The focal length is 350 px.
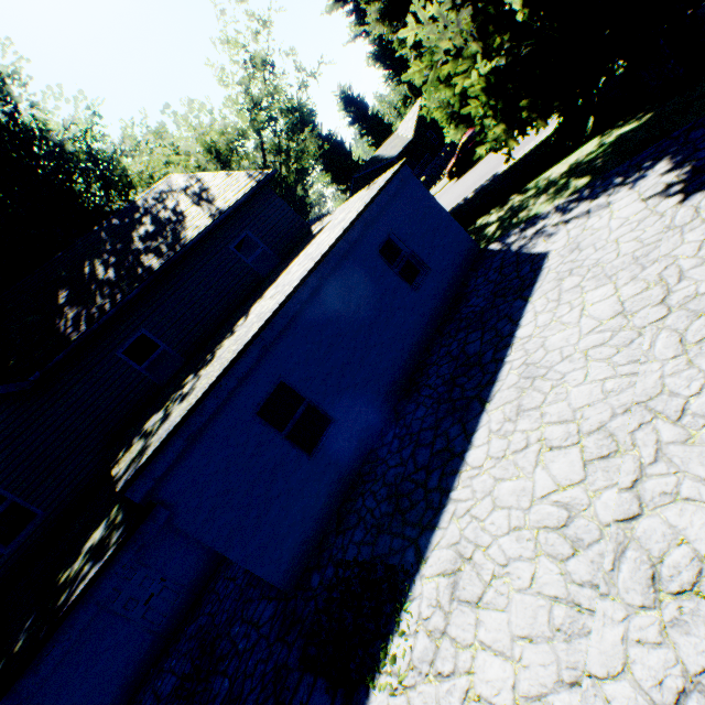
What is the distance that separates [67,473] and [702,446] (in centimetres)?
1226

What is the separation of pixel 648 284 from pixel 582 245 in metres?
2.21

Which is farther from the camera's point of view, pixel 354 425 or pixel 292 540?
pixel 354 425

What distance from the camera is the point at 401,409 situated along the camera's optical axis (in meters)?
7.81

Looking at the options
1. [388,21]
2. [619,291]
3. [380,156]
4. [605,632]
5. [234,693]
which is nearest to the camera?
[605,632]

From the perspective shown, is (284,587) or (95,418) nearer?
(284,587)

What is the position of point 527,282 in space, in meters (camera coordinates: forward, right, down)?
(7.24, 3.59, -1.44)

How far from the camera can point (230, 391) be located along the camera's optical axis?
6.61 m

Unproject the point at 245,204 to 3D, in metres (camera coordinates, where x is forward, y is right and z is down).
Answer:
(12.95, -3.95, -5.44)

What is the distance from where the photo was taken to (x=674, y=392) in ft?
11.5

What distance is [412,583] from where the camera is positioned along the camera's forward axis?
4.43m

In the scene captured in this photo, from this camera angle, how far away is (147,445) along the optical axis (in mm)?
6270

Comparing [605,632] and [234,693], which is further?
[234,693]

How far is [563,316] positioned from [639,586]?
390 centimetres

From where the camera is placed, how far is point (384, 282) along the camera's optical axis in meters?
8.85

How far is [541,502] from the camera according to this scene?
3.81 meters

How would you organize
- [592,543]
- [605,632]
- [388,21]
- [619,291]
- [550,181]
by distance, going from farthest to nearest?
[388,21]
[550,181]
[619,291]
[592,543]
[605,632]

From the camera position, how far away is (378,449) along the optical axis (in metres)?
7.39

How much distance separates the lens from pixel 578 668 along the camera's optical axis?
2691 mm

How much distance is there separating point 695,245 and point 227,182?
47.6 ft

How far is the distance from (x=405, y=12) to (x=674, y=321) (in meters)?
27.5

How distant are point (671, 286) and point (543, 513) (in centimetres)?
326

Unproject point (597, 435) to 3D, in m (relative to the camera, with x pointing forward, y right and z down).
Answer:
(3.83, 2.66, 0.90)
